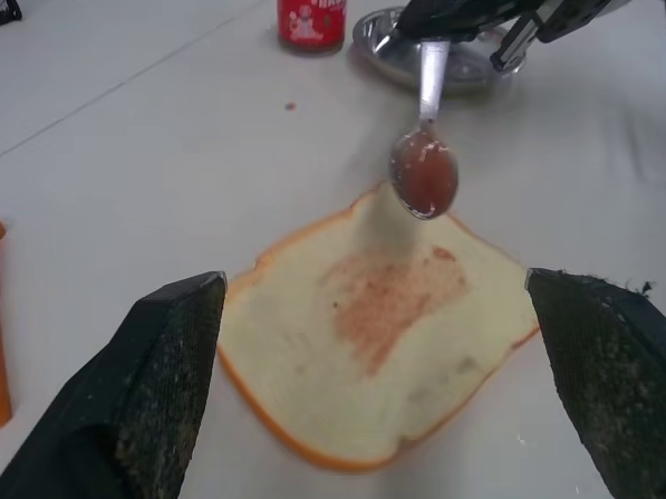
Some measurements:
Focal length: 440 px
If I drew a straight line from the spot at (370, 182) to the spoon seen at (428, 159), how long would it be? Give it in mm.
around 93 mm
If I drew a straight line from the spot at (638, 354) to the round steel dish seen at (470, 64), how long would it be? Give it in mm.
around 359 mm
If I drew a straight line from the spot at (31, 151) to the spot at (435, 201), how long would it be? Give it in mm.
around 246 mm
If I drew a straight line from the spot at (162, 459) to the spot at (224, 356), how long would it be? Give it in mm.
around 112 mm
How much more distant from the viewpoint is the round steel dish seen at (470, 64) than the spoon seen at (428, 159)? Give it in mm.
around 195 mm
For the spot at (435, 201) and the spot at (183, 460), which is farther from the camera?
the spot at (435, 201)
